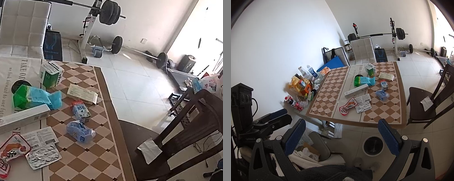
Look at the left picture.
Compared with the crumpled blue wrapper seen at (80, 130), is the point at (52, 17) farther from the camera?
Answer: Yes.
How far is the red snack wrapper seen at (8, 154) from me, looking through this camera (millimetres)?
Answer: 482 millimetres.
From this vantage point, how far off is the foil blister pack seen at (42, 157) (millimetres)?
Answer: 530 millimetres.
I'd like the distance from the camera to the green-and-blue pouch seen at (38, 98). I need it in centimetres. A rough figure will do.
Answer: 67 centimetres.
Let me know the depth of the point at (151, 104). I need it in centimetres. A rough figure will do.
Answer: 248 centimetres.
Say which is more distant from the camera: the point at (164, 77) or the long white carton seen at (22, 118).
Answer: The point at (164, 77).
